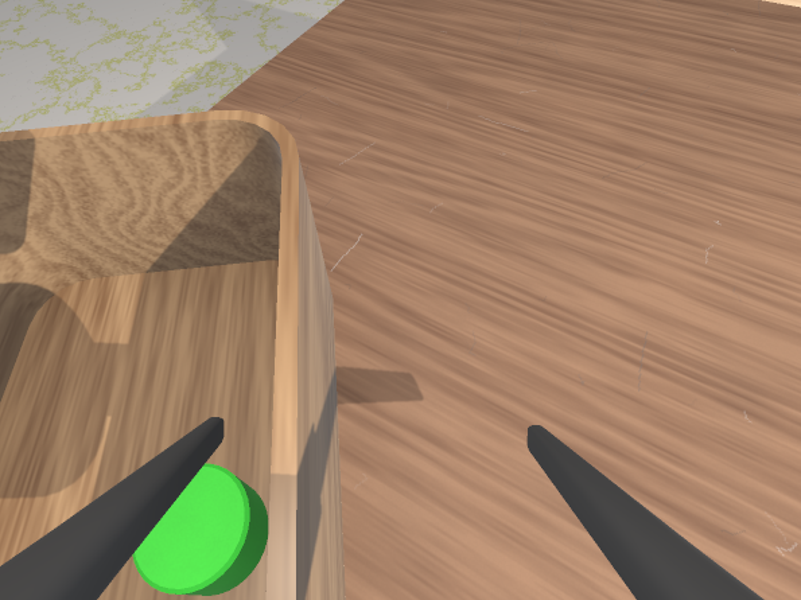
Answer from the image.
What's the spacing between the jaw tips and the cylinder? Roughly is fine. About 6 cm
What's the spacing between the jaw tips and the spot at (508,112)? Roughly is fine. About 24 cm
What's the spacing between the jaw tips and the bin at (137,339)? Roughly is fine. About 14 cm
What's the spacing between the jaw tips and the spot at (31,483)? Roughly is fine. About 15 cm
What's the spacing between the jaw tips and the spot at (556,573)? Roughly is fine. About 8 cm
